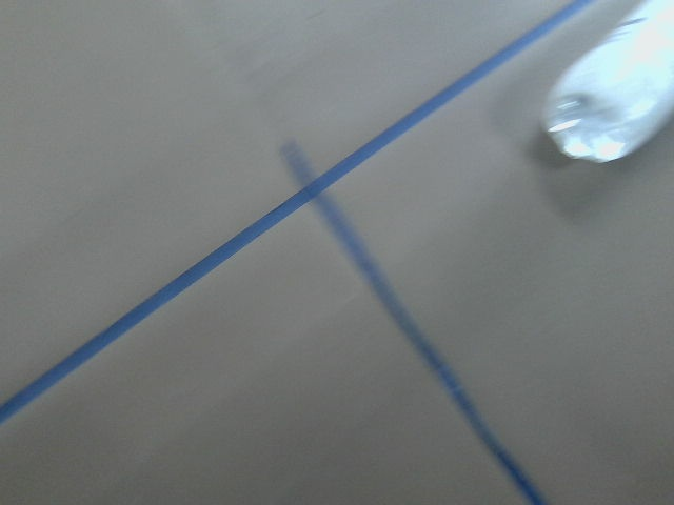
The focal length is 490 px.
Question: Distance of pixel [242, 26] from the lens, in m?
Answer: I'd estimate 0.382 meters.

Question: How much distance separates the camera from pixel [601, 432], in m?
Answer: About 0.376 meters.

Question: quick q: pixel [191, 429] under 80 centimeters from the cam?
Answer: yes

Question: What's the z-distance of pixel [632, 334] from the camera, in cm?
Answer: It's about 39.1 centimeters away.

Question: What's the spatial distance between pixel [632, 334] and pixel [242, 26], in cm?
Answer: Approximately 39.3 centimeters.

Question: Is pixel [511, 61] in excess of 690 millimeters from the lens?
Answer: no

